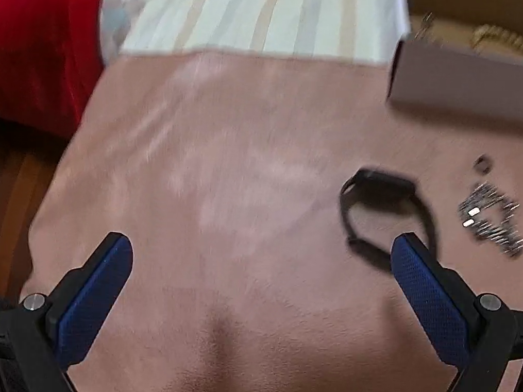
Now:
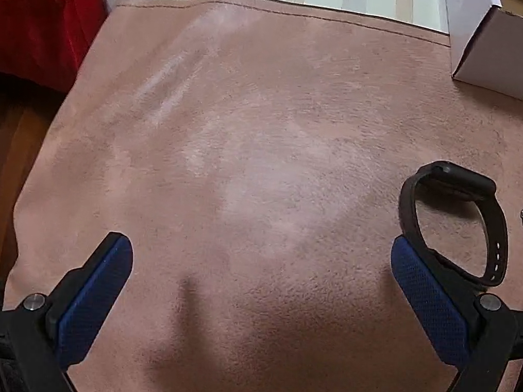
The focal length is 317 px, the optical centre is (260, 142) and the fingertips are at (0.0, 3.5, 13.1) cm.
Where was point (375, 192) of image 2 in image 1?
[319, 200]
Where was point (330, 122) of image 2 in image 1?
[282, 147]
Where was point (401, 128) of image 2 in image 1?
[341, 147]
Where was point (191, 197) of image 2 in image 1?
[175, 213]
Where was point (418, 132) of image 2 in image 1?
[355, 149]
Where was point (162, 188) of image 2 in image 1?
[152, 207]
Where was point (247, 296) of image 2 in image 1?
[222, 291]
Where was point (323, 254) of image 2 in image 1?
[280, 252]
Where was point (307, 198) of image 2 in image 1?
[265, 208]
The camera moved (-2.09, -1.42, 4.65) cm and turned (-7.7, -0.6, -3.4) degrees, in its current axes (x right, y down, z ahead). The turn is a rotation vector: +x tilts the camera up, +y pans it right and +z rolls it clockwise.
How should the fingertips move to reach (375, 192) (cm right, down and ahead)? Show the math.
Same point in image 1: (319, 200)
Lens distortion: small
With the camera's turn undone = (319, 200) rotated by (7.7, 0.6, 3.4) degrees = (319, 160)
Parallax in x = 319 - 375 = -56 px
Pixels from centre = 319 - 260 = 59 px
Depth = (focal length * move right - pixels from centre * move ahead) / parallax = (317 * (-2.09) - 59 * 4.65) / (-56) = (-662.53 - 274.35) / (-56) = -936.88 / (-56) = 16.7 cm
Right of the camera ~ 6.4 cm
Down from the camera ~ 2.8 cm
From the fingertips = (right, down, depth) - fingertips = (6.4, 2.8, 16.7) - (0.0, 3.5, 13.1) = (6.4, -0.7, 3.6) cm
Would closing now pinch that exact spot? no
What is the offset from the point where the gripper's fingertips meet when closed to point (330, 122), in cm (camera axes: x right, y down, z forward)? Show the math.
Same point in image 1: (282, 147)
Lens distortion: small
With the camera's turn undone = (282, 147) rotated by (7.7, 0.6, 3.4) degrees = (286, 106)
Parallax in x = 286 - 330 = -44 px
Pixels from centre = 286 - 260 = 26 px
Depth = (focal length * move right - pixels from centre * move ahead) / parallax = (317 * (-2.09) - 26 * 4.65) / (-44) = (-662.53 - 120.9) / (-44) = -783.43 / (-44) = 17.8 cm
Right of the camera = (x - centre x) * depth / focal length = (330 - 260) * 17.8 / 317 = 3.9 cm
Down from the camera = (y - centre y) * depth / focal length = (122 - 142) * 17.8 / 317 = -1.1 cm
From the fingertips = (right, down, depth) - fingertips = (3.9, -1.1, 17.8) - (0.0, 3.5, 13.1) = (3.9, -4.6, 4.7) cm
Would closing now pinch that exact spot? no
